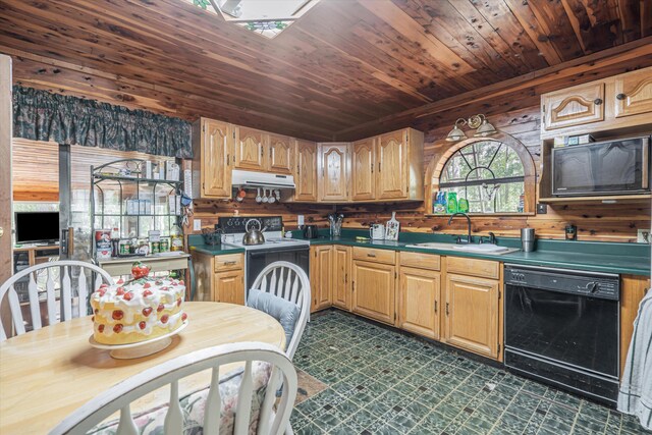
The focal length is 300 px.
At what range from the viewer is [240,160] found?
3273 millimetres

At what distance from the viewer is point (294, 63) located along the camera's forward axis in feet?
7.88

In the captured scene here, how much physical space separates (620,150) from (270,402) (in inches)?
104

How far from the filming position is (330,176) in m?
3.93

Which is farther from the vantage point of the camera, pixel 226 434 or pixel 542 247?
pixel 542 247

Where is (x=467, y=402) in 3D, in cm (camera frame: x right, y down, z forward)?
(91, 120, 194)

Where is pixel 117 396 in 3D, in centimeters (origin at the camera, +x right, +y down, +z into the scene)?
(-35, 30, 50)

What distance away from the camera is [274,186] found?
353 cm

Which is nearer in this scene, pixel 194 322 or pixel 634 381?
pixel 194 322

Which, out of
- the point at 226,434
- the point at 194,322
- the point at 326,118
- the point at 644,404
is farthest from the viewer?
the point at 326,118

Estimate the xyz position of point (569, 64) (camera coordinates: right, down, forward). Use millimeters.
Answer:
(1898, -1189, 2344)

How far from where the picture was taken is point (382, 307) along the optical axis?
3.16 metres

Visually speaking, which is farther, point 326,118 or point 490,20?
point 326,118

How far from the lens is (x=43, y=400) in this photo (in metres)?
0.80

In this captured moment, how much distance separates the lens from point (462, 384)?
7.07 ft

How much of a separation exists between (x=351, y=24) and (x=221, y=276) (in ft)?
7.62

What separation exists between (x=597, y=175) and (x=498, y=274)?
3.12 feet

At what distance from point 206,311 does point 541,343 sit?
2249 mm

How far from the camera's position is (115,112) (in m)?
2.75

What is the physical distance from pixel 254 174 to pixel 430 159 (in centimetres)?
199

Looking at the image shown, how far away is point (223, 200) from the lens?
3424 mm

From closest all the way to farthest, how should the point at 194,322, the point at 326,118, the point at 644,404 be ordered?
the point at 194,322, the point at 644,404, the point at 326,118

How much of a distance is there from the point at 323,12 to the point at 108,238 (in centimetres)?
248
